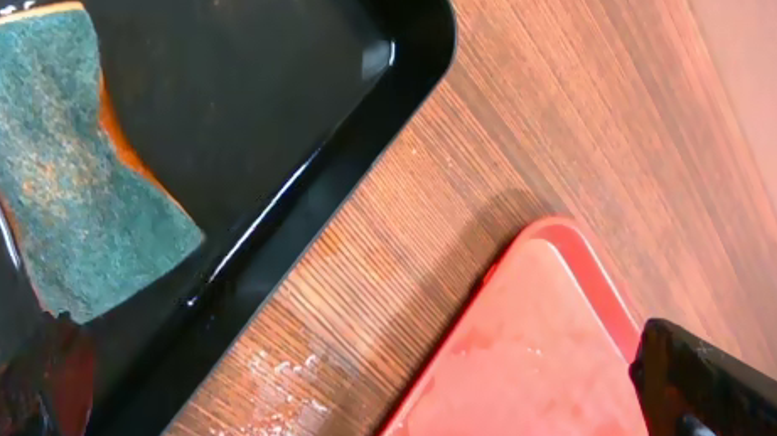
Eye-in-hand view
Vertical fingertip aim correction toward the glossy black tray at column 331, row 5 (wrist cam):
up
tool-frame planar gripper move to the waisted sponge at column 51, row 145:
8.9 cm left and 0.6 cm up
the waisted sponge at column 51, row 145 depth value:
15.7 cm
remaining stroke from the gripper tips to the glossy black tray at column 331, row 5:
17.4 cm
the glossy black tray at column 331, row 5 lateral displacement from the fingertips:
1.4 cm left
